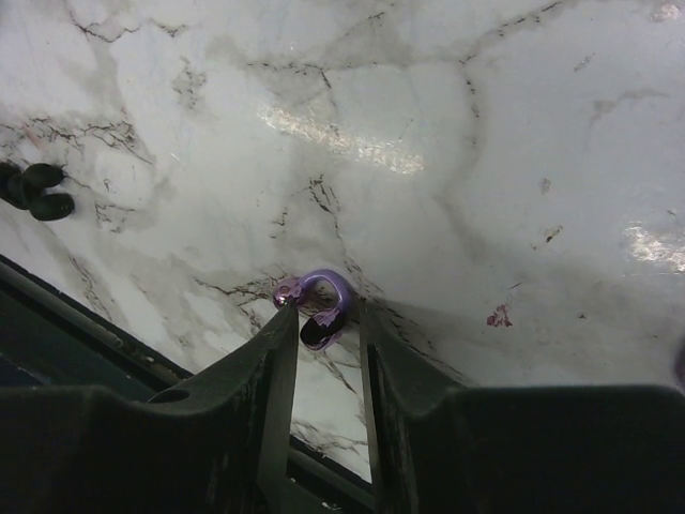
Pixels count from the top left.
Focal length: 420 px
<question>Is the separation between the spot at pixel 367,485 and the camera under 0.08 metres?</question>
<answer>No</answer>
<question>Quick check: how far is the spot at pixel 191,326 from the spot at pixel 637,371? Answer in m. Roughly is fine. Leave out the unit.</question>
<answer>0.18</answer>
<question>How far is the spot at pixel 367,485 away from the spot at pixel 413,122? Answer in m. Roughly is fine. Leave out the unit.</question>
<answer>0.16</answer>
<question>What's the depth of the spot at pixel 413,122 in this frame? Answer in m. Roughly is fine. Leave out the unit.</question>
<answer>0.12</answer>
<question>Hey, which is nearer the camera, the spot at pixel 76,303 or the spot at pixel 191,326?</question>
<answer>spot at pixel 191,326</answer>
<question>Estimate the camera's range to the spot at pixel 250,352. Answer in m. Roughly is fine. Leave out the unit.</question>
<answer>0.10</answer>
